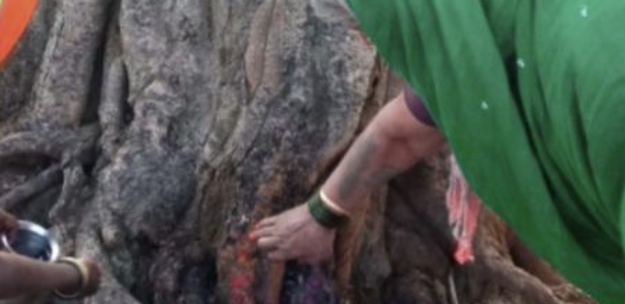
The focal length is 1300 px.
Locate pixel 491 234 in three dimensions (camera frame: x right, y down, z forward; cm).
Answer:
(52, 24, 385)

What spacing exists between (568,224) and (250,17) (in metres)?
1.34

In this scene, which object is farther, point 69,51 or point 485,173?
point 69,51

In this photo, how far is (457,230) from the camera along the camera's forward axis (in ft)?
9.02

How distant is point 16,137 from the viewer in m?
3.55

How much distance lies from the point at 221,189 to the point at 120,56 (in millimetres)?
460

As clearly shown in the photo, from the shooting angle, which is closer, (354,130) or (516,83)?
(516,83)

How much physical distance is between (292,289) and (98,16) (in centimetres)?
90

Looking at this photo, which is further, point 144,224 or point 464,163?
point 144,224

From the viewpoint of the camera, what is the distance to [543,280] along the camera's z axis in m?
4.00

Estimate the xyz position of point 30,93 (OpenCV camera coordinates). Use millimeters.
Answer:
(-813, -168, 3693)

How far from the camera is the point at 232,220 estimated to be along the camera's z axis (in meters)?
3.38

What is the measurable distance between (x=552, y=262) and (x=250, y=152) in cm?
124

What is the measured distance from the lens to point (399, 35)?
2.10 meters

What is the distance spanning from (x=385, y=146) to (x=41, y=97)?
50.6 inches

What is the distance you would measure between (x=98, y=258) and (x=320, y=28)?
32.9 inches

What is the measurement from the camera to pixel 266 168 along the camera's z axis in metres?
3.32

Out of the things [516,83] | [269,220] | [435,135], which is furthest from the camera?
[269,220]

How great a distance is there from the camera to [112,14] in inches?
139

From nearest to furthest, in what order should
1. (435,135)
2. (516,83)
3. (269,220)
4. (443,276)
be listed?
1. (516,83)
2. (435,135)
3. (269,220)
4. (443,276)

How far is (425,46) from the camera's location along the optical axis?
2058 millimetres

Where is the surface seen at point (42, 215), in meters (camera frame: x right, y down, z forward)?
(-0.75, 0.18, 3.57)

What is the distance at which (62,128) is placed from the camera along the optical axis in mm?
3581
